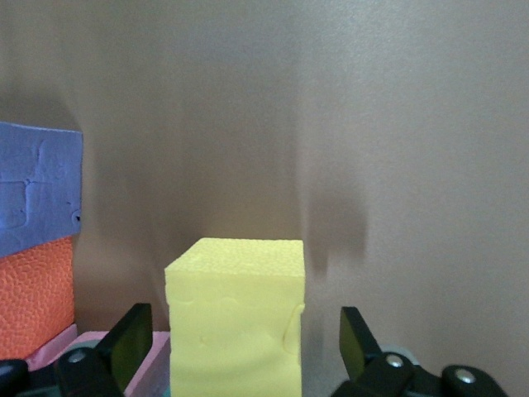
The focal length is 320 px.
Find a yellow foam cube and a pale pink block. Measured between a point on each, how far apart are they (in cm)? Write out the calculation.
Yellow foam cube: pixel (235, 291), depth ≈ 12.9 cm
Pale pink block: pixel (43, 356), depth ≈ 18.2 cm
Offset across the image ≈ 12.7 cm
Depth offset = 18.2 - 12.9 = 5.3 cm
Straight-line distance = √(offset across the image² + depth offset²) = √(12.7² + 5.3²) = 13.8 cm
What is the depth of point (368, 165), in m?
0.177
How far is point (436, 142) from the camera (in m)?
0.173
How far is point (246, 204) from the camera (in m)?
0.186
